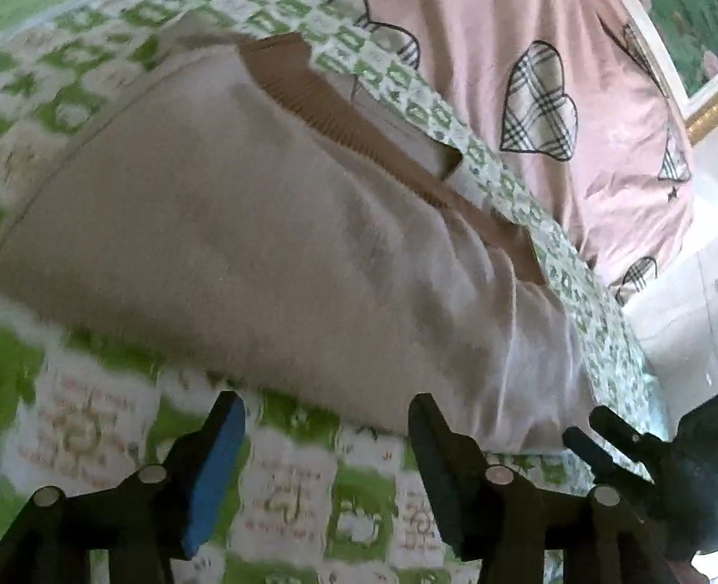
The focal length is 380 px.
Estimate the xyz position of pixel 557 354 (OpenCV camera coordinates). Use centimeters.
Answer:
(19.1, 5.8, 32.9)

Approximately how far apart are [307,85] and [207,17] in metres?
0.122

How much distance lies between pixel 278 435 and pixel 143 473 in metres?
0.070

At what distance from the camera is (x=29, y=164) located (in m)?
0.113

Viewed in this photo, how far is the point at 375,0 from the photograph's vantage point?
16.04 inches

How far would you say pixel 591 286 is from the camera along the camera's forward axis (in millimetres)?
672

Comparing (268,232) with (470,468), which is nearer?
(470,468)

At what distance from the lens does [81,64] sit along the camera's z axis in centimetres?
15.4

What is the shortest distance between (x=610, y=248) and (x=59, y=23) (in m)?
0.961

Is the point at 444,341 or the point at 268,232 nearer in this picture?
the point at 268,232

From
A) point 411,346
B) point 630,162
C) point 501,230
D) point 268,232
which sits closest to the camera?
point 268,232

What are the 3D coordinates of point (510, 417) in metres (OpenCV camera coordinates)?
(0.108, 0.087, 0.246)

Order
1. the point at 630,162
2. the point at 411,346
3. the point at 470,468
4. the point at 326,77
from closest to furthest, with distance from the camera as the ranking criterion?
the point at 470,468, the point at 411,346, the point at 326,77, the point at 630,162

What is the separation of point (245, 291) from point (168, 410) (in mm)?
55

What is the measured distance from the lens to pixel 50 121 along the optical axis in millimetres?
127

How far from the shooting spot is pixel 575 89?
0.488 meters

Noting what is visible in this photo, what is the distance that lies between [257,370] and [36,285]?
0.089 m

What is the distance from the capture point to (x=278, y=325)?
0.153 m

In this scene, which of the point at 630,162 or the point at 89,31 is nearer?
the point at 89,31

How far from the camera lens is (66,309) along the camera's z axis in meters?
0.101

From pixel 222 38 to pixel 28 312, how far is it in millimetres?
242

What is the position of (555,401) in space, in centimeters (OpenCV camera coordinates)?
(17.9, 9.7, 30.3)

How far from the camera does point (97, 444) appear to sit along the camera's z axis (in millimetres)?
92
